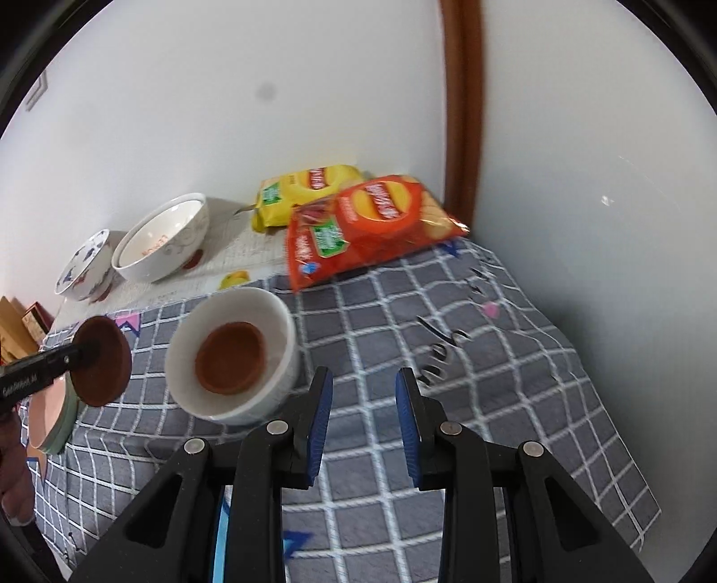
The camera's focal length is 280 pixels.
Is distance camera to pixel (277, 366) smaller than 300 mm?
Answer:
Yes
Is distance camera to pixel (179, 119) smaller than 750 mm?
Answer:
Yes
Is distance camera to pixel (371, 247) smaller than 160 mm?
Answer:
No
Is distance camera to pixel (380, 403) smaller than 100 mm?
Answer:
No
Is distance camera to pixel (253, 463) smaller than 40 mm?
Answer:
No
